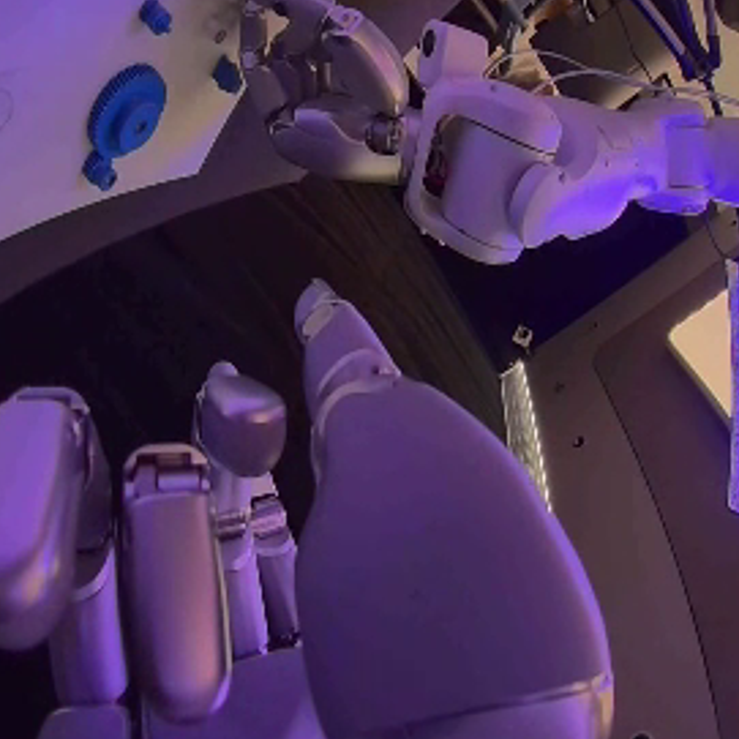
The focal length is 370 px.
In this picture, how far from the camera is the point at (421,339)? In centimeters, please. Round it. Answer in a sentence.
The camera is 211 centimetres from the point at (421,339).
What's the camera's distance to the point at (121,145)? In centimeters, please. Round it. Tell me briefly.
Around 20 centimetres.
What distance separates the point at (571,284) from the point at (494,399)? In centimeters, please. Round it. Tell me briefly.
Just about 97 centimetres.
